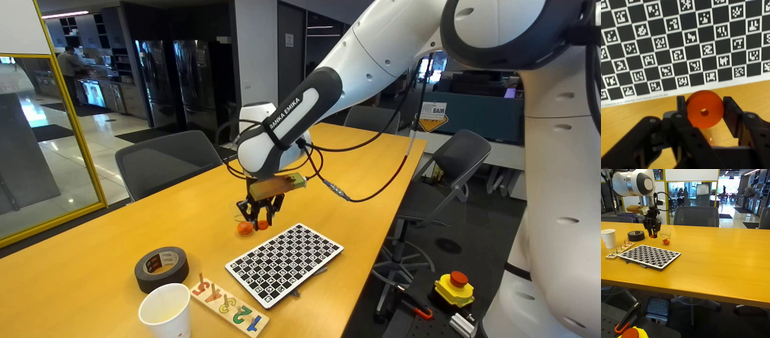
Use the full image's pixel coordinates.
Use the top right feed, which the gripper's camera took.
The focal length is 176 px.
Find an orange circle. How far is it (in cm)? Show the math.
Location: (703, 102)
Edge pixels: (703, 90), (707, 128)
Apparent span = √((707 - 703)² + (128 - 90)²) = 38 px
Real span ≈ 3.7 cm
Distance = focal length · real span / apparent span = 176 · 3.7 / 38 = 17.1 cm
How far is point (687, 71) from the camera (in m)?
0.246
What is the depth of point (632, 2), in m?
0.210
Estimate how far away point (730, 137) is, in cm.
29.2
